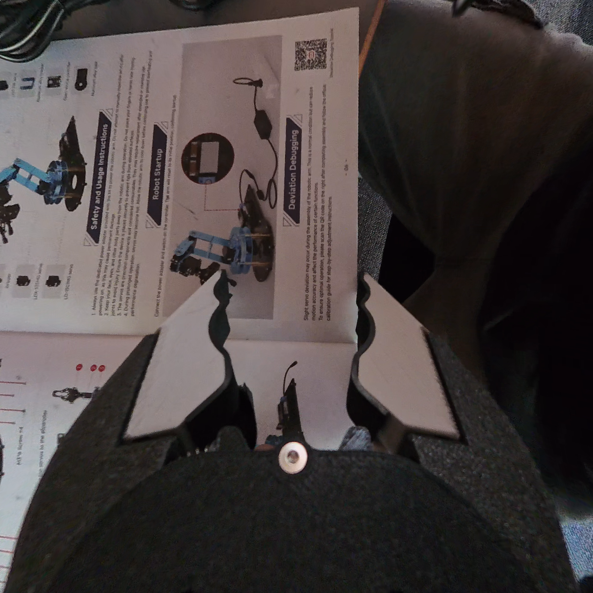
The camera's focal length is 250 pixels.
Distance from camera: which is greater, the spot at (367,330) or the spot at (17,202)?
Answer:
Comparing the spot at (367,330) with the spot at (17,202), the object at greater depth is the spot at (17,202).
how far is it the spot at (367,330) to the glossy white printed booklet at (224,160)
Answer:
Between the spot at (367,330) and the glossy white printed booklet at (224,160), the distance is 5.5 in.
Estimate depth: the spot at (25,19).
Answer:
The depth of the spot at (25,19) is 6.3 in.
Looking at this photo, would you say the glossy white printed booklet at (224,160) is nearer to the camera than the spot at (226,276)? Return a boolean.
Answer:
False
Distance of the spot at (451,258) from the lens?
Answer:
The image puts the spot at (451,258) at a depth of 10.4 in.
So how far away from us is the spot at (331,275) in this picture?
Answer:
From where the picture was taken, the spot at (331,275) is about 5.7 in away.
